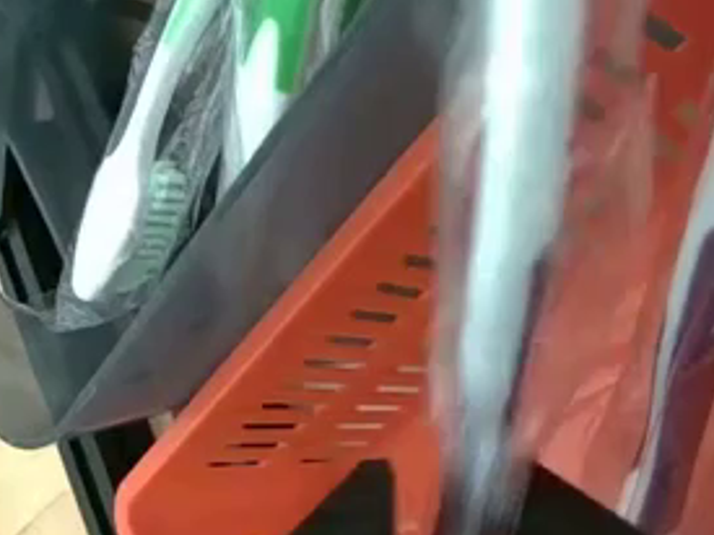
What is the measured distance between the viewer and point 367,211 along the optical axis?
126 mm

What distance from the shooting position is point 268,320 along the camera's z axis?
0.141 meters

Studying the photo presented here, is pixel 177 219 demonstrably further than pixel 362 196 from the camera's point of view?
Yes

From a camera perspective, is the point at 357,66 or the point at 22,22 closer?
the point at 357,66

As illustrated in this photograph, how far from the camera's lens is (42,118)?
0.224 meters

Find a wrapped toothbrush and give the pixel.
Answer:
(499, 255)

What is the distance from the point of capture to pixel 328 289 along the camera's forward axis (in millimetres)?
135

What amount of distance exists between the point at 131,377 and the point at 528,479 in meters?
0.075

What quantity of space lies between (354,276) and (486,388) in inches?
1.75

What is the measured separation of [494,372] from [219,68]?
3.75 inches

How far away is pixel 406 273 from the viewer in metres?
0.138

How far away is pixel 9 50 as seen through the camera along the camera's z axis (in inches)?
8.81

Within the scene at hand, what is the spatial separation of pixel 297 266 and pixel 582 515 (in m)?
0.064

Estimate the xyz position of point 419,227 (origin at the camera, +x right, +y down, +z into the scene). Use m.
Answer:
(0.010, -0.006, 0.130)

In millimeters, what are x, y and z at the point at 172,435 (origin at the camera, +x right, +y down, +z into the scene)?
(-34, 31, 155)

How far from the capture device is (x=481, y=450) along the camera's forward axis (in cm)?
9.6

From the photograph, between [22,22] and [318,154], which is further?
[22,22]

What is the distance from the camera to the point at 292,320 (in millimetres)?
138
